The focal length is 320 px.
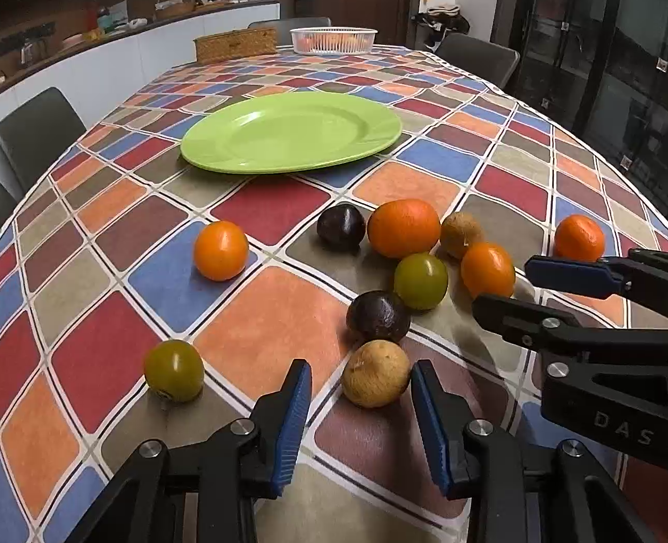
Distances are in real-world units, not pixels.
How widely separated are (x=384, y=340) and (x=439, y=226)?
2.89 inches

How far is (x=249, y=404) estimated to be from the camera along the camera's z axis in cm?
12.3

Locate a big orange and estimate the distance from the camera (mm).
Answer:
[404,227], 155 mm

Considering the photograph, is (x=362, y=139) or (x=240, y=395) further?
(x=362, y=139)

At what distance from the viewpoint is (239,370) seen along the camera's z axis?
0.441 ft

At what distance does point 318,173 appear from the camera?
0.246 m

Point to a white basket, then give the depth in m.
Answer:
[334,40], 0.716 m

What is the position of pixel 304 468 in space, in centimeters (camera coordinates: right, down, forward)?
(-1.3, 7.5, 10.5)

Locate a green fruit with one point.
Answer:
(175, 371)

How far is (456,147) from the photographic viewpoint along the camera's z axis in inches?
11.60

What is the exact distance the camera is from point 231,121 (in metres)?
0.313

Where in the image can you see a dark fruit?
[378,316]

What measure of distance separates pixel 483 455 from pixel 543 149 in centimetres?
41.2

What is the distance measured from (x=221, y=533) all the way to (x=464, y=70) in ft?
3.080

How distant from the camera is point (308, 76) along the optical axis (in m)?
0.514

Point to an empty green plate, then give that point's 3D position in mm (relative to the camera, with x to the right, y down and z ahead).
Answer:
[290, 133], at (-46, -139, 298)

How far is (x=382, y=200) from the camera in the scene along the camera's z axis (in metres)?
0.222

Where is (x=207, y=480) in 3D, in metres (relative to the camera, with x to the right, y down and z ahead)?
(-0.029, 0.045, 0.055)

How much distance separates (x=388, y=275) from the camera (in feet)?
0.565

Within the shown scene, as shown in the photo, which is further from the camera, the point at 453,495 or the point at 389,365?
the point at 389,365

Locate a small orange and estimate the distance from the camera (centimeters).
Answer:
(487, 271), 14.5 centimeters

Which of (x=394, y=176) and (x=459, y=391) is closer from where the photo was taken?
(x=459, y=391)

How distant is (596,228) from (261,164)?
24.9 cm
